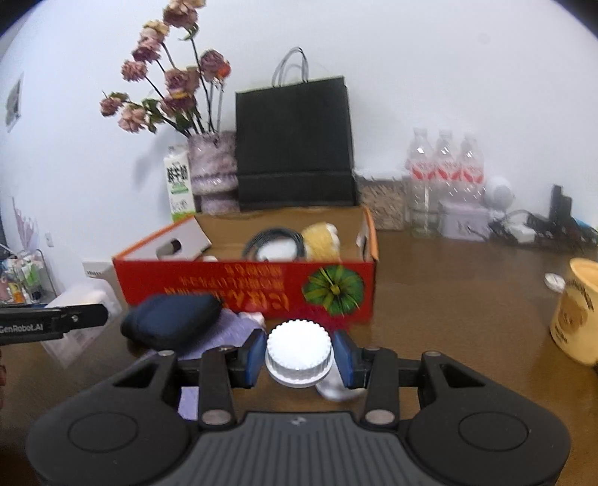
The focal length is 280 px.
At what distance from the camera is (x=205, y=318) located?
218 millimetres

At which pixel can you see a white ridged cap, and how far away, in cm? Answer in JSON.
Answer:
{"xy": [298, 348], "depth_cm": 13.7}

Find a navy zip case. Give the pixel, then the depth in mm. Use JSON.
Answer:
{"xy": [172, 322], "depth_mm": 212}

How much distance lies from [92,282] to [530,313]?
0.486m

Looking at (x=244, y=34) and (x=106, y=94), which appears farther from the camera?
(x=106, y=94)

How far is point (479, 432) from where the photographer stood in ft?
0.143

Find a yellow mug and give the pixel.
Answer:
[576, 314]

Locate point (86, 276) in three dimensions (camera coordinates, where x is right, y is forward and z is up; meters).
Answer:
(-1.078, 1.104, -0.029)

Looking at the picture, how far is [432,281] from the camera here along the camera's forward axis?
35.2 centimetres

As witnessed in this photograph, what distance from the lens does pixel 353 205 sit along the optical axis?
22.05 inches

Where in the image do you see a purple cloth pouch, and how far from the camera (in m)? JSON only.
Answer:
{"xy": [228, 329], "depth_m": 0.249}

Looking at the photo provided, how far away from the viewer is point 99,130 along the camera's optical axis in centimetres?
75.9

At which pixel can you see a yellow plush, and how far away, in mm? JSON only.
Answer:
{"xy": [321, 239], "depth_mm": 362}

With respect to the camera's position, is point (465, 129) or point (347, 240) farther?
point (465, 129)

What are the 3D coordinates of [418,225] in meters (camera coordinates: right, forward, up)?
(0.236, 0.514, 0.090)

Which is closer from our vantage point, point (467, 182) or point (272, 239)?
point (272, 239)

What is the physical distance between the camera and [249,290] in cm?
28.4

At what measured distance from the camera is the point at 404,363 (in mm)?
92

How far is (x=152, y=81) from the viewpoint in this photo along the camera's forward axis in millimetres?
637

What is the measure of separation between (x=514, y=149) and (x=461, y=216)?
0.945ft

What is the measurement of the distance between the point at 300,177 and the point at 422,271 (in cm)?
32.6

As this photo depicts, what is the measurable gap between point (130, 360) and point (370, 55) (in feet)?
2.433
